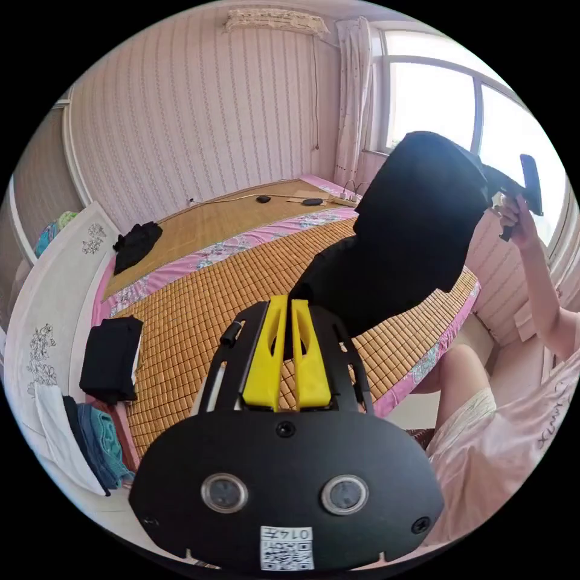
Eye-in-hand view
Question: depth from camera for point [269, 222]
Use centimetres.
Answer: 118.0 cm

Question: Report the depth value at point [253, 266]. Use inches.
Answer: 34.9 in

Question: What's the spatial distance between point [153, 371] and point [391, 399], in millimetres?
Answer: 938 mm

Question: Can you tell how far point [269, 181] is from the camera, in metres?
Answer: 1.857 m

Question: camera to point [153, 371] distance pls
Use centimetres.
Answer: 53.3 cm

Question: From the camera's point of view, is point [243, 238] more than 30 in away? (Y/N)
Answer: Y

